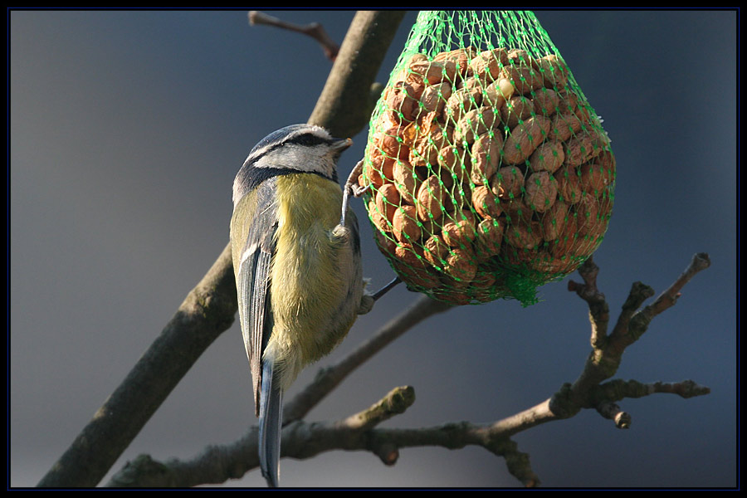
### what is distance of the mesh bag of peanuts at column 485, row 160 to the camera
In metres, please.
Seen from the camera, the mesh bag of peanuts at column 485, row 160 lies at a depth of 0.29 metres.

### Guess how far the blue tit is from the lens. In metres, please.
From the lens, the blue tit is about 0.34 metres away.

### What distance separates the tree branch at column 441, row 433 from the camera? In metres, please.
The tree branch at column 441, row 433 lies at roughly 0.36 metres from the camera.

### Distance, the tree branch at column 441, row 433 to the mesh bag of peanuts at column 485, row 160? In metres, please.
The distance of the tree branch at column 441, row 433 from the mesh bag of peanuts at column 485, row 160 is about 0.11 metres.

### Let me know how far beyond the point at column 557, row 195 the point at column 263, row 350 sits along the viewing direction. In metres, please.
Depth-wise, the point at column 263, row 350 exceeds the point at column 557, row 195 by 0.05 metres.

